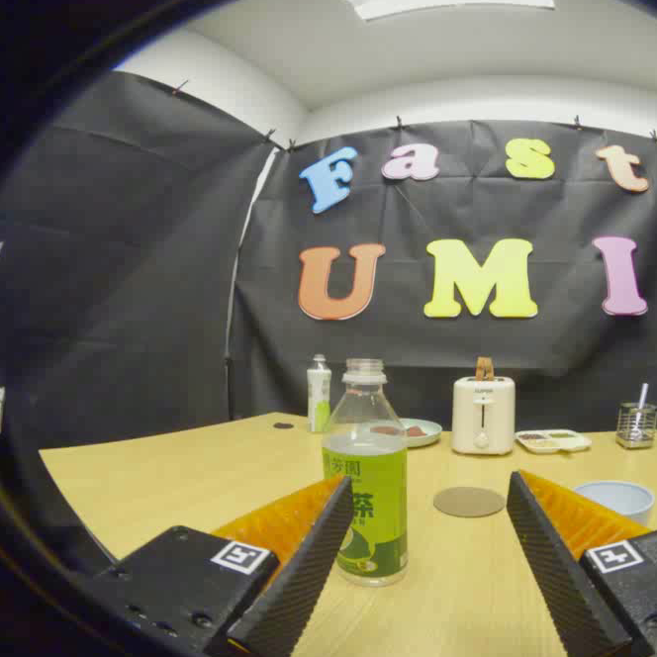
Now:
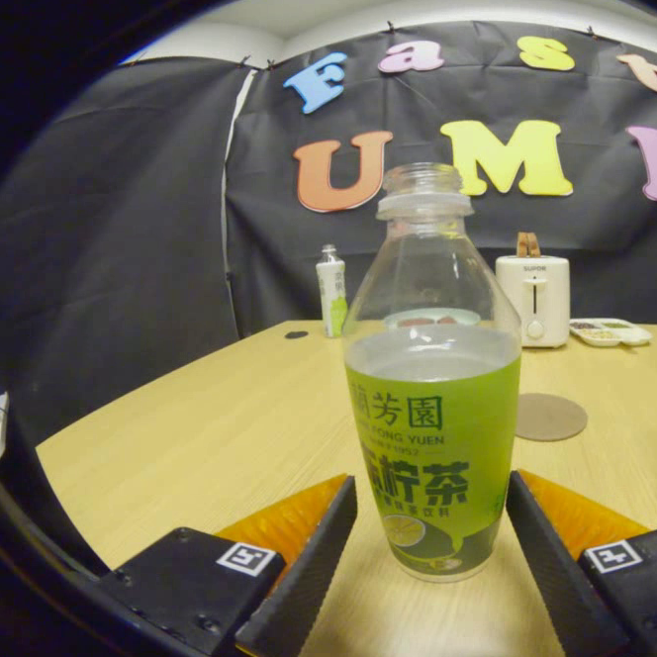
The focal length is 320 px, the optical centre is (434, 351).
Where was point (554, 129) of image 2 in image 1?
[527, 247]
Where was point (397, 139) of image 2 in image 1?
[388, 254]
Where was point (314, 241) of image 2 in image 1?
[307, 345]
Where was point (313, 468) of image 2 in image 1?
hidden
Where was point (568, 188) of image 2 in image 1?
[533, 309]
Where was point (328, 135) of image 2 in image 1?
[331, 241]
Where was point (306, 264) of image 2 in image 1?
[298, 366]
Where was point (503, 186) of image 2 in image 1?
[475, 308]
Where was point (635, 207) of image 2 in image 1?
[594, 323]
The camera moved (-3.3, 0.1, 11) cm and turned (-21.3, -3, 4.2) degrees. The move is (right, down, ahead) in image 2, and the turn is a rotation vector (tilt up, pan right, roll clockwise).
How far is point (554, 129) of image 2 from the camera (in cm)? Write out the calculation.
In image 1: (527, 247)
Lens distortion: too large to triangulate
Depth: about 60.2 cm
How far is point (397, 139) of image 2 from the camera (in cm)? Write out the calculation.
In image 1: (388, 254)
Lens distortion: too large to triangulate
Depth: about 66.8 cm
